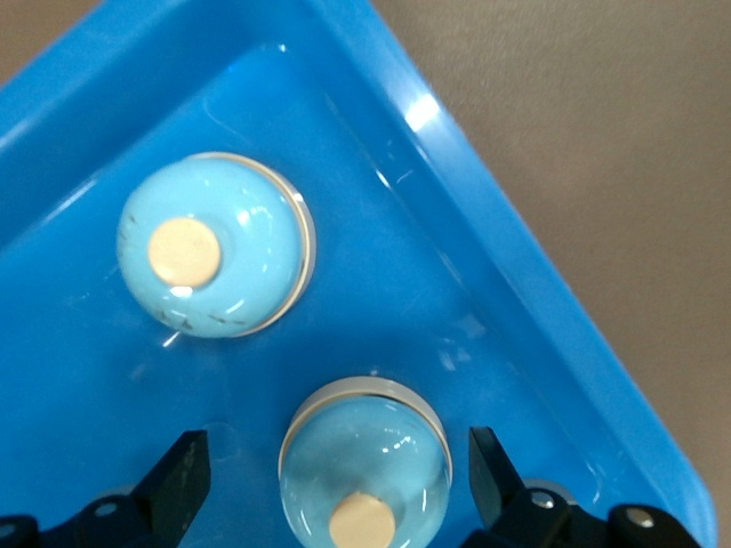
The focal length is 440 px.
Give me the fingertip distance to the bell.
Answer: 2.9 cm
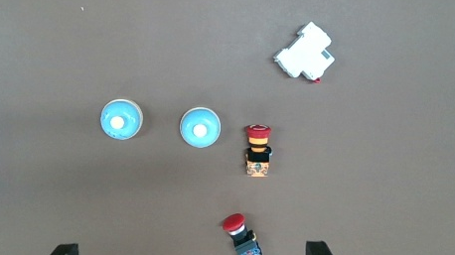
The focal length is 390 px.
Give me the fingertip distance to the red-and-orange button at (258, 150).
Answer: 44.0 cm
